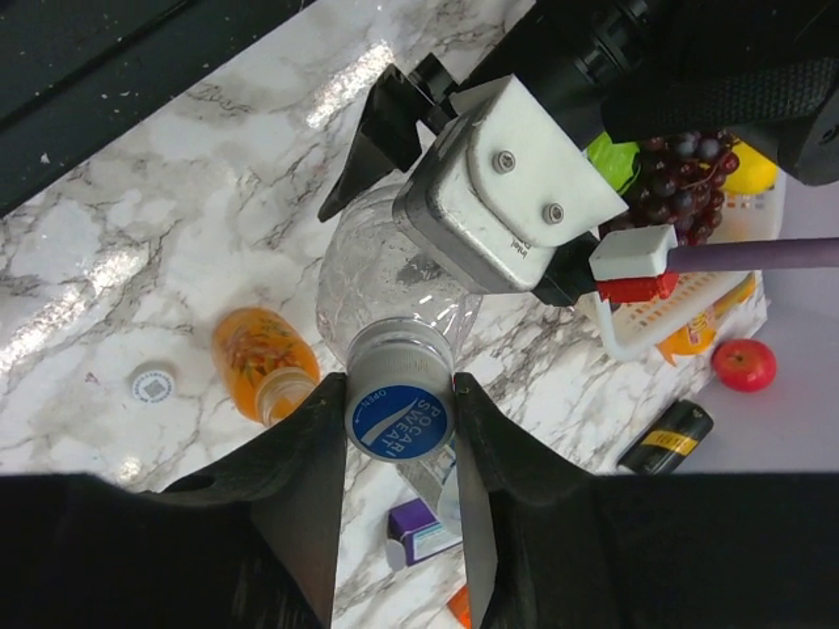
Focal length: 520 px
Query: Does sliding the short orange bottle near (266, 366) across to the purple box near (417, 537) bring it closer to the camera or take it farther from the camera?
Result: Farther.
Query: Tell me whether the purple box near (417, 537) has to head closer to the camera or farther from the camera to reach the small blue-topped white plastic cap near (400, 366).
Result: Closer.
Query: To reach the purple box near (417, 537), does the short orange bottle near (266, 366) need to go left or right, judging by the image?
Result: Right.
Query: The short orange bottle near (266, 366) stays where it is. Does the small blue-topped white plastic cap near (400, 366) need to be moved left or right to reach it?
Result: Left.
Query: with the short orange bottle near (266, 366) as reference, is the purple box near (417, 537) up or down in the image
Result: Down.
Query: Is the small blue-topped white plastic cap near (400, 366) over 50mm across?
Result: Nope.
